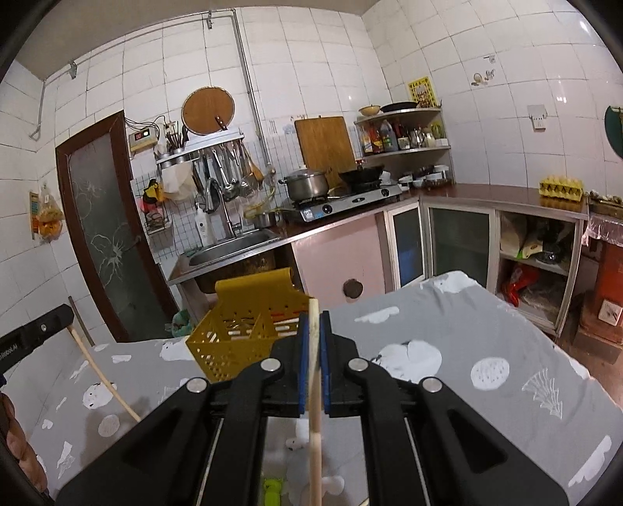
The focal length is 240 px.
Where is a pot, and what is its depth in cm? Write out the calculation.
Pixel: (306, 183)
Edges: (287, 187), (327, 180)
Apparent size = sqrt((327 - 287)**2 + (187 - 180)**2) = 41 px
Actual size ~ 23.3 cm
Depth = focal length * actual size / apparent size = 240 * 23.3 / 41 = 136.4 cm
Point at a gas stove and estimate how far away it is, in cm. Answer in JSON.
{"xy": [314, 209], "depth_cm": 123.0}
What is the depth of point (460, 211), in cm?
118.1
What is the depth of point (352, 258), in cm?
138.1
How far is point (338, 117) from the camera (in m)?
1.680
